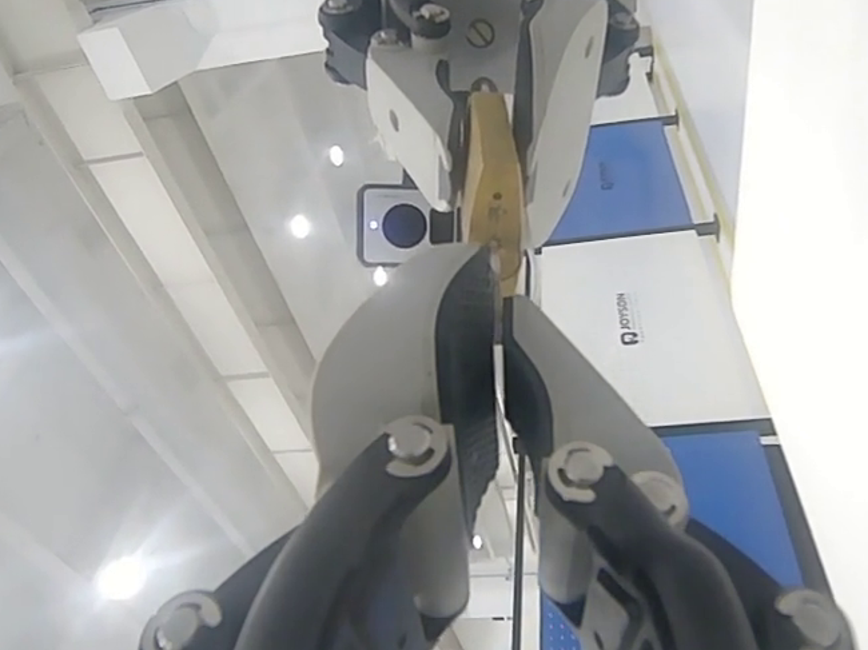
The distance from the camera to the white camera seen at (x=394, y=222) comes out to 261 mm.
